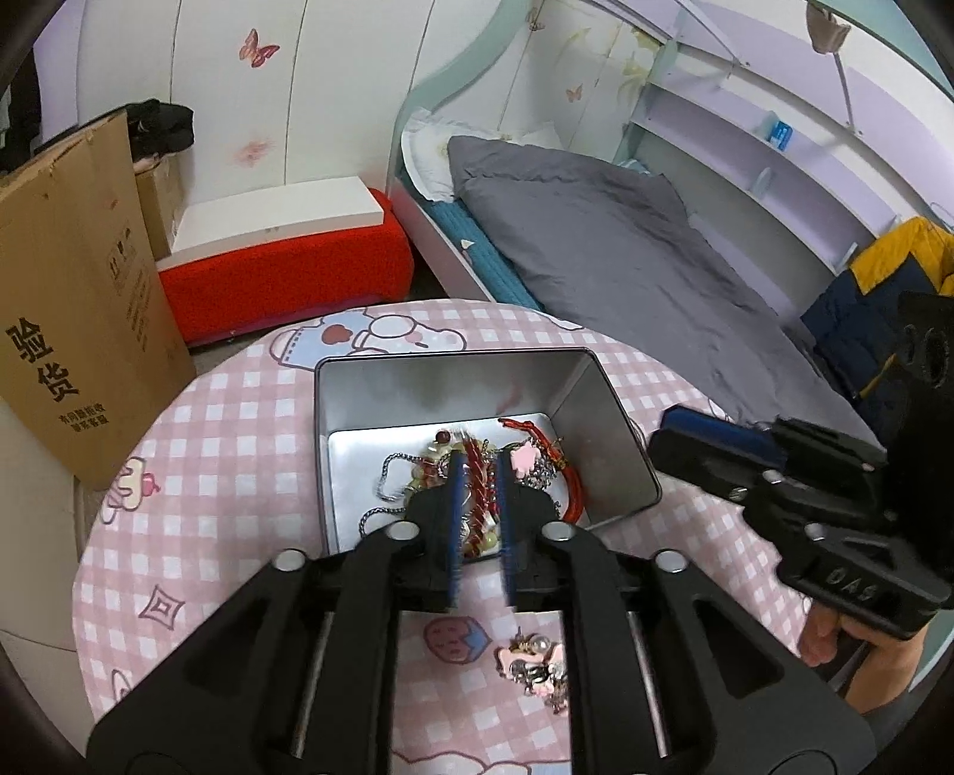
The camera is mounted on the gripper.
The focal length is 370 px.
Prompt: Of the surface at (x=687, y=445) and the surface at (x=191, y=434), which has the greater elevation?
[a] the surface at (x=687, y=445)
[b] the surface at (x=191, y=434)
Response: [a] the surface at (x=687, y=445)

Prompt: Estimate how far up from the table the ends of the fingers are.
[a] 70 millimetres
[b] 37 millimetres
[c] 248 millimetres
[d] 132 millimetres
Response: [a] 70 millimetres

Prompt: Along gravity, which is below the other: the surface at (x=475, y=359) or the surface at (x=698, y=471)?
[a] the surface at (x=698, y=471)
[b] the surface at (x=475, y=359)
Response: [b] the surface at (x=475, y=359)

